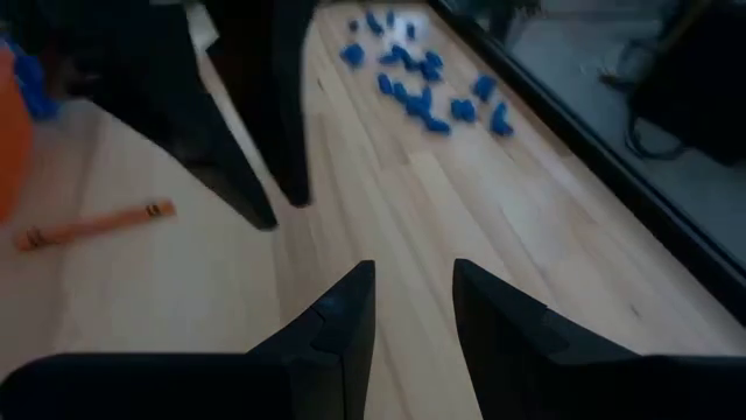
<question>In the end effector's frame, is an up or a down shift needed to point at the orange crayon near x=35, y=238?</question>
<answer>down</answer>
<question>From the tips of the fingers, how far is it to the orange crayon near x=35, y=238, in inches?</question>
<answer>approximately 9.2 in</answer>
